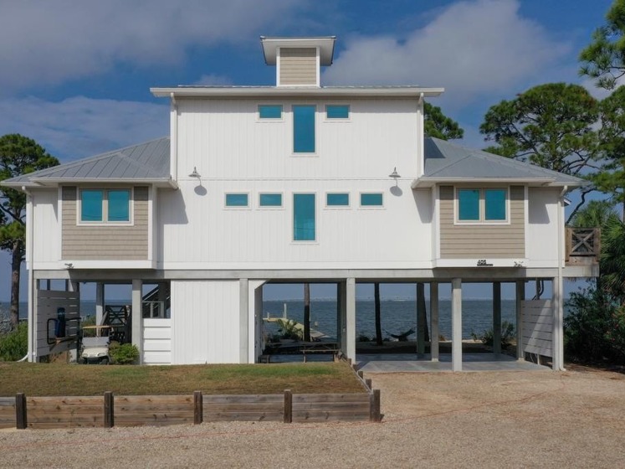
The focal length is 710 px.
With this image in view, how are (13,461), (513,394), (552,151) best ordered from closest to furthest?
1. (13,461)
2. (513,394)
3. (552,151)

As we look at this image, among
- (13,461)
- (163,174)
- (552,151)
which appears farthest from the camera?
(552,151)

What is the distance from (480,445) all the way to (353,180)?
10.3m

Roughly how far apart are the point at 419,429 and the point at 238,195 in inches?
383

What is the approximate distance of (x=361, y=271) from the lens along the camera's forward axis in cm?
2027

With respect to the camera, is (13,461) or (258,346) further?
(258,346)

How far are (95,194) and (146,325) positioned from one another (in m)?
3.92

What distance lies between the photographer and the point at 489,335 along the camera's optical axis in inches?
1186

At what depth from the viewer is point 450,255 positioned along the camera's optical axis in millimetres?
19477

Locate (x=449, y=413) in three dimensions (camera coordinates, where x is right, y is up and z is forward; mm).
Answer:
(2707, -3526, 14148)

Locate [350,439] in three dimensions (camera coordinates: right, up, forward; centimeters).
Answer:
(63, -334, 1166)

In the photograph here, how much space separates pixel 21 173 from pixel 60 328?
11982mm

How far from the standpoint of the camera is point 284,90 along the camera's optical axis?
20035 mm

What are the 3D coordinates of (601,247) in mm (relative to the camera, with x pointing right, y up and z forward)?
(8934, -400, 22231)

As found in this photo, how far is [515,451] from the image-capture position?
11.1 metres

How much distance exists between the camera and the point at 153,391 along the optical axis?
48.1 ft

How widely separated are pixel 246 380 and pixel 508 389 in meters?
6.23

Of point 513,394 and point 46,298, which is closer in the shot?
point 513,394

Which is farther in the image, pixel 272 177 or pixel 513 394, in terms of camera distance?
pixel 272 177

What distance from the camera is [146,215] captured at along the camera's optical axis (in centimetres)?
1913

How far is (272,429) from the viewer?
12191mm

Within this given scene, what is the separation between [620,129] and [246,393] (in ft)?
69.0

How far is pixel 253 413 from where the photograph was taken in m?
12.7
